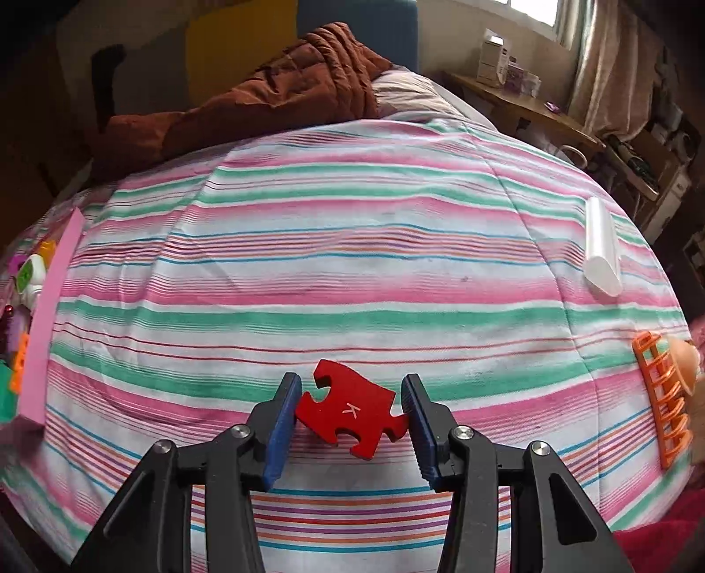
Find the distance between point <297, 520> and the camera.
roughly 9.8 cm
Depth reading at point <241, 340>?
roughly 15.2 cm
Am I right that point <493, 272> is closer to the camera than point <199, 470>, or not? Yes or no?
no
Of the two, point <435, 424> and point <385, 97>, which one is farther back?
point <385, 97>
40 cm — is point <391, 172> closer than that to the camera? Yes or no?
yes
